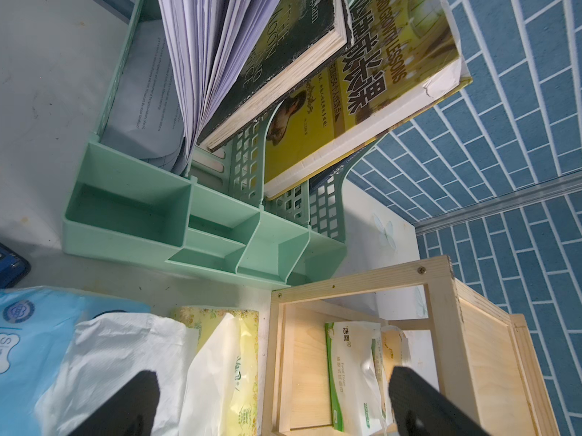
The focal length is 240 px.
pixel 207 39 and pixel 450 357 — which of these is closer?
pixel 207 39

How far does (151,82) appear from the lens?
304 mm

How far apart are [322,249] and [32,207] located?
1.127ft

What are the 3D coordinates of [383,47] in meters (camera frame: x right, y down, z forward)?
(0.094, -0.164, 0.271)

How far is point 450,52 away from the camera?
0.726 ft

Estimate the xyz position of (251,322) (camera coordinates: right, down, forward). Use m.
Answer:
(-0.046, 0.112, 0.271)

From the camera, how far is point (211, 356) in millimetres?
224

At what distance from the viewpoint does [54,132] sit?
0.782 ft

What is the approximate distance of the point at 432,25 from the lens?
23.8 centimetres

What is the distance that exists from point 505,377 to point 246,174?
0.396 meters

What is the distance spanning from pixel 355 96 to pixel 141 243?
0.256 m

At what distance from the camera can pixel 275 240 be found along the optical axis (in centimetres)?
35.3

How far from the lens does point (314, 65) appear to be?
0.850 ft

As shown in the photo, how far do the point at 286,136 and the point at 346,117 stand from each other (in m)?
0.098

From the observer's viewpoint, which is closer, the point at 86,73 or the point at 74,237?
the point at 74,237

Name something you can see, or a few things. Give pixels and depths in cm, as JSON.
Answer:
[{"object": "shelf", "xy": [348, 287], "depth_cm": 27.2}]

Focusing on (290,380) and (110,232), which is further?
(290,380)

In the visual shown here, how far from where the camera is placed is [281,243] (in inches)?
14.13
